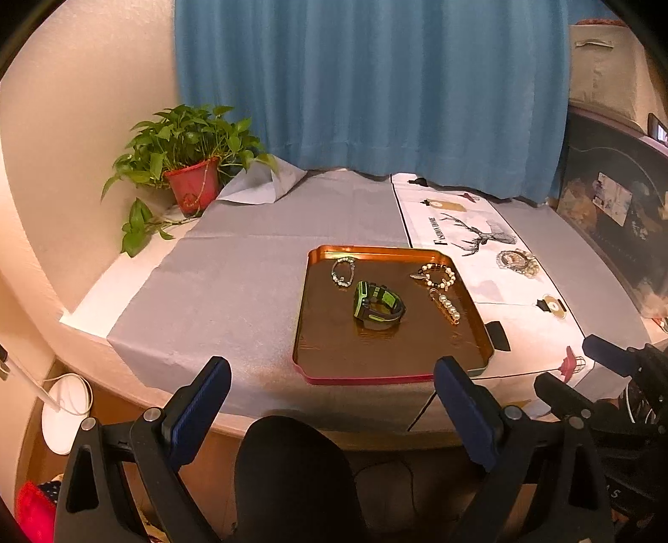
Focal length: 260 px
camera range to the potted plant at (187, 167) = 53 centimetres
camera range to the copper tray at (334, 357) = 30 centimetres
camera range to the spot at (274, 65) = 56 centimetres
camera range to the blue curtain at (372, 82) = 59 centimetres
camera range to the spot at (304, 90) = 60 centimetres
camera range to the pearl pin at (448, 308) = 36 centimetres
